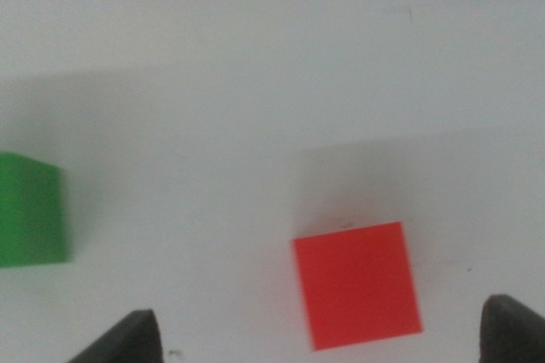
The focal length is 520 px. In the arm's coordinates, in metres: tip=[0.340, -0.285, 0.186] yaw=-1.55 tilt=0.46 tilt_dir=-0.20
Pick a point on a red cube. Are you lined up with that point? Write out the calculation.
Red cube: pixel (356, 284)
Where the gripper would land: (291, 293)
Gap right in the picture ≈ 0.026 m
Gap up in the picture ≈ 0.006 m
Picture right, in the arm's axes = (cos(yaw), sin(yaw)) = (cos(-1.55), sin(-1.55)) = (0.021, -1.000)
Picture up, in the arm's axes = (-sin(yaw), cos(yaw)) = (1.000, 0.021)
Move = gap right · picture right + gap up · picture up = 0.026 · (0.021, -1.000) + 0.006 · (1.000, 0.021) = (0.007, -0.026) m
New position = tip + move = (0.340, -0.285) + (0.007, -0.026) = (0.347, -0.311) m
Length of the move = √(0.007² + (-0.026)²) = 0.027 m
Lined up (within 0.02 m)? 0.027 ≥ 0.02, so no
